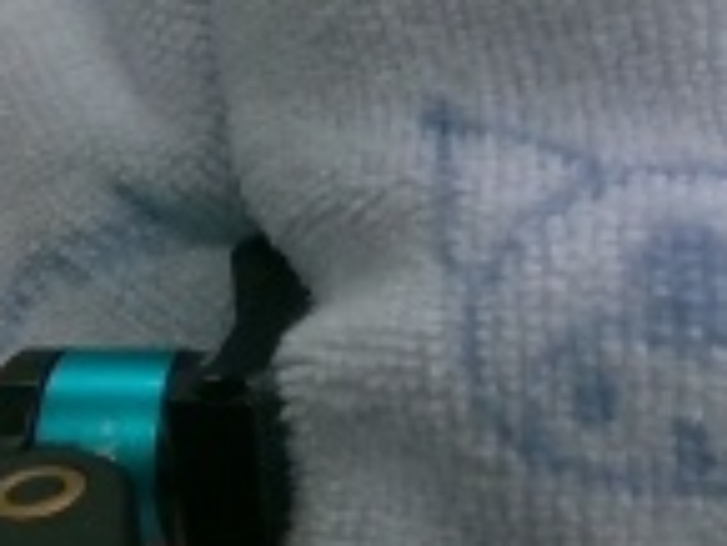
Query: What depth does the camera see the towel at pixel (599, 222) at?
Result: 71 millimeters.
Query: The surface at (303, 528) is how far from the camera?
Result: 75 millimeters.
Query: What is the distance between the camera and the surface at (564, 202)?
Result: 72 millimeters.
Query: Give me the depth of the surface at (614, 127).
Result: 72 millimeters.
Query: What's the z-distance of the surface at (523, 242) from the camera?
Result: 71 millimeters.
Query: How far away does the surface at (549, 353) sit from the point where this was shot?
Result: 69 millimeters.
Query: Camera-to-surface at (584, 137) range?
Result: 73 millimeters.
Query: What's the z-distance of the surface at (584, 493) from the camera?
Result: 69 millimeters.
